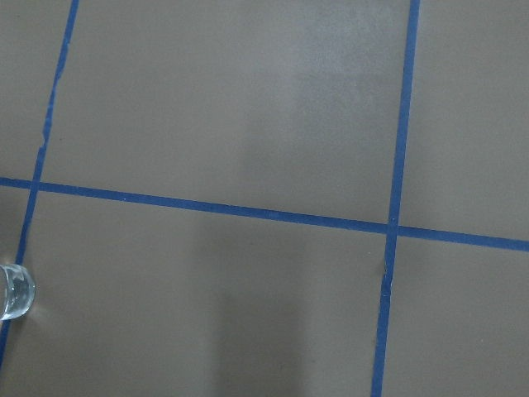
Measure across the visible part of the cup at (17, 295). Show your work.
Real size ~ 5.5 cm
Opposite edges: (17, 265), (17, 316)
Size in pixels = 316 - 265 = 51 px
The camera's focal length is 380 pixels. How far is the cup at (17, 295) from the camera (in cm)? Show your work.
Distance from the camera = focal length * real size / size in pixels = 380 * 5.5 / 51 = 41.0 cm
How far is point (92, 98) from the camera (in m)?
0.448
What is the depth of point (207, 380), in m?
0.391
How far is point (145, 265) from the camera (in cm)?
41.4
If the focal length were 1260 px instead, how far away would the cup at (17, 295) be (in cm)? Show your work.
Distance from the camera = focal length * real size / size in pixels = 1260 * 5.5 / 51 = 135.9 cm
